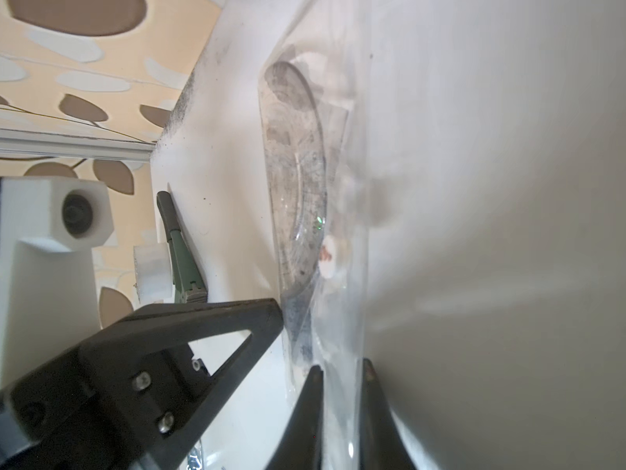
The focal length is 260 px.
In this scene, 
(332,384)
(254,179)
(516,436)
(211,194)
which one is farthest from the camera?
(211,194)

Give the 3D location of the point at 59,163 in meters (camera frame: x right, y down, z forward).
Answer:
(-0.493, -0.131, 0.555)

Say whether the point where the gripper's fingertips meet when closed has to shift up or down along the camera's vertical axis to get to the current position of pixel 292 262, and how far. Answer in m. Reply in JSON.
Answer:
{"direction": "up", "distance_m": 0.037}

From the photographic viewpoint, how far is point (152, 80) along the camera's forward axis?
0.32m

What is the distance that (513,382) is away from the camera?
5.9 cm

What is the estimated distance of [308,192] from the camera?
11.5cm

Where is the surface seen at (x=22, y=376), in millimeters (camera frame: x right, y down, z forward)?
(-108, 49, 109)

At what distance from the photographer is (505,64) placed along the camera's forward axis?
5.4 centimetres

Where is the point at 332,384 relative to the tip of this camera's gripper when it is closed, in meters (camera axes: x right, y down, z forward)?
(0.000, 0.011, 0.019)

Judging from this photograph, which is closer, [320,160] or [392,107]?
[392,107]

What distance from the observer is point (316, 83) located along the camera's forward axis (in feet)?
0.34

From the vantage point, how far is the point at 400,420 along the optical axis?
0.09 m

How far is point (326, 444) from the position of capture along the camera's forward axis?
0.399ft

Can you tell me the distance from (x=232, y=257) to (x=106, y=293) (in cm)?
56.0

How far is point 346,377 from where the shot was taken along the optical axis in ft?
0.35

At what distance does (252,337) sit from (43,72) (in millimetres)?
380

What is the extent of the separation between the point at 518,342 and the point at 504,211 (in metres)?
0.03

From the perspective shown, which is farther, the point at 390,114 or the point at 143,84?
the point at 143,84

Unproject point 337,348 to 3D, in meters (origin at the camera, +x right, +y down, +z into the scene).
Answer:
(0.011, 0.044, 0.110)

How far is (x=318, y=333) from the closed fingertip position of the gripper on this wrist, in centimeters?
2.5

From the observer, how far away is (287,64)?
0.385ft

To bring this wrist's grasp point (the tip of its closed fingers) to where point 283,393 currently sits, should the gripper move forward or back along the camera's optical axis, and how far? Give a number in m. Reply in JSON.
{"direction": "forward", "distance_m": 0.061}

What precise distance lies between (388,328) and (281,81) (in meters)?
0.11

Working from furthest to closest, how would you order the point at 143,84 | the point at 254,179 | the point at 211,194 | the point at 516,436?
the point at 143,84
the point at 211,194
the point at 254,179
the point at 516,436

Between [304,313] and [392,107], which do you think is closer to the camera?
[392,107]

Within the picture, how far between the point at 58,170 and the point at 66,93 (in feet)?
0.89

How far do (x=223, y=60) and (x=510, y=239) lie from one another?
209 mm
